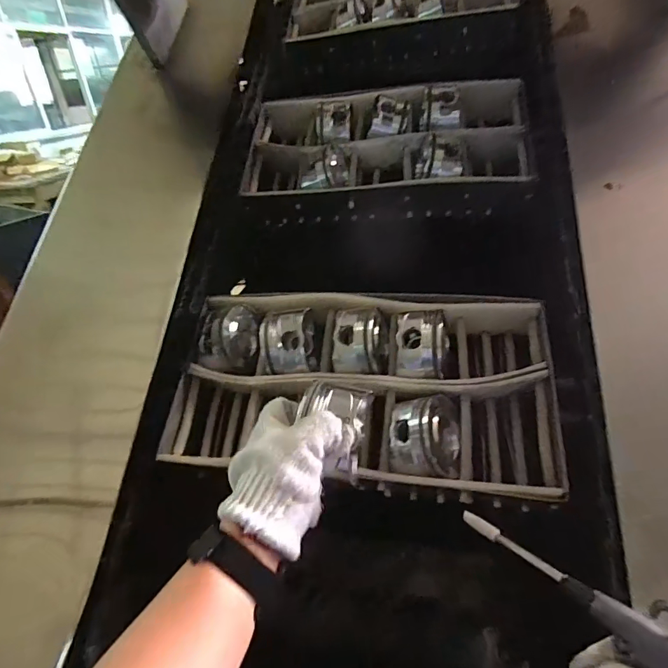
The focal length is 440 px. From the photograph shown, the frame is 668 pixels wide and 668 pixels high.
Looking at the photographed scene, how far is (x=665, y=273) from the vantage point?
42.8 centimetres

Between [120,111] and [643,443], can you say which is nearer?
[643,443]

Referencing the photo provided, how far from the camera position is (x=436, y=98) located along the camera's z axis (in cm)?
64.2

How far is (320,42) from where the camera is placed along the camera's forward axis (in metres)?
0.861

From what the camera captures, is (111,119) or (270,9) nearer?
(111,119)

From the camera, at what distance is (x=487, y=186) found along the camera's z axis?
0.624m

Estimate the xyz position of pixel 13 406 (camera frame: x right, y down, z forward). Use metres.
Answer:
(-0.390, 0.089, 0.535)

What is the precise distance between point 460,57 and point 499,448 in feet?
2.383

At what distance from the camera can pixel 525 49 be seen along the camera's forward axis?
782 millimetres

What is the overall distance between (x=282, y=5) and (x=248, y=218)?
610 mm

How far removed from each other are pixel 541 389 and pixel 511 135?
37.1 centimetres

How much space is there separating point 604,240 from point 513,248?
145mm

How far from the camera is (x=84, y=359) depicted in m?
0.615

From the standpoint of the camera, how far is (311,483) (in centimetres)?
32.3

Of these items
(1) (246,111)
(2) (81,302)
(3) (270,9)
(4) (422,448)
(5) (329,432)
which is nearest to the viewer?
(5) (329,432)

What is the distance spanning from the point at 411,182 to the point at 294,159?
202 millimetres

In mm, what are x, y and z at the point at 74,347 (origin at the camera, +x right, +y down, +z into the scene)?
(-355, 18, 600)

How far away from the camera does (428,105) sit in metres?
0.645

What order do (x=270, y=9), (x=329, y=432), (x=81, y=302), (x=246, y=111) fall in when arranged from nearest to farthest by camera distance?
1. (x=329, y=432)
2. (x=81, y=302)
3. (x=246, y=111)
4. (x=270, y=9)

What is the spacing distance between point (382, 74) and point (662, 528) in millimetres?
863

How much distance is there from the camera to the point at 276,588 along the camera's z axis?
0.757 meters

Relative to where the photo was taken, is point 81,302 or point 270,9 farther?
point 270,9

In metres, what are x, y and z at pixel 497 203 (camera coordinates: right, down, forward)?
(0.232, -0.185, 0.624)
